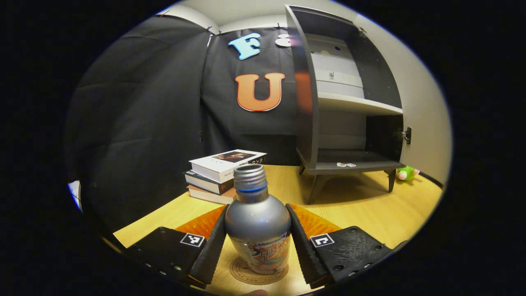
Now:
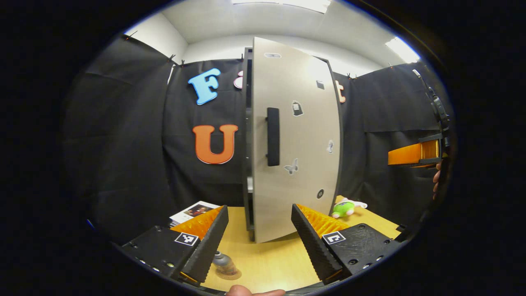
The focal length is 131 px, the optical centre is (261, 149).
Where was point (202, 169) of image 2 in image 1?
[243, 117]
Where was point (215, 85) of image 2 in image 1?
[257, 44]
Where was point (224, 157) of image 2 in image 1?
[270, 104]
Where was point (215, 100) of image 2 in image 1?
[257, 55]
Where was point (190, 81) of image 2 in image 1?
[230, 43]
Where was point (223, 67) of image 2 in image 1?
[262, 32]
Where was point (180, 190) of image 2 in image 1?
[213, 143]
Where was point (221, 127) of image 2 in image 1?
[266, 75]
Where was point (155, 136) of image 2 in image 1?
[192, 86]
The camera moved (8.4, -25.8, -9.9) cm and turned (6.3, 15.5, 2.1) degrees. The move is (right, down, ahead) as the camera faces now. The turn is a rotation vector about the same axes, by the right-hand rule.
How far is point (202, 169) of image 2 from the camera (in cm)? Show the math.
Match in image 1: (243, 117)
Lens distortion: too large to triangulate
Depth ≈ 77.2 cm
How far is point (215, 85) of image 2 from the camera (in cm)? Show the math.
Match in image 1: (257, 44)
Lens distortion: too large to triangulate
Depth ≈ 79.9 cm
